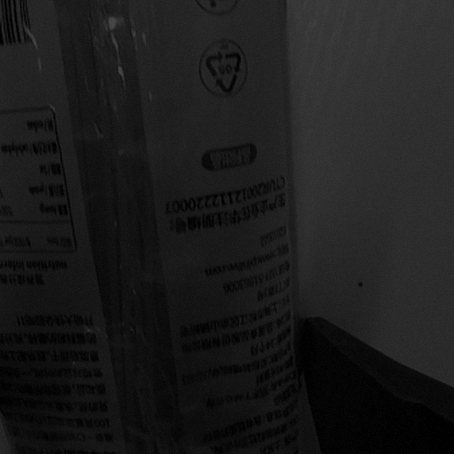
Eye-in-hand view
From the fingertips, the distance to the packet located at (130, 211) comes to 2 inches.
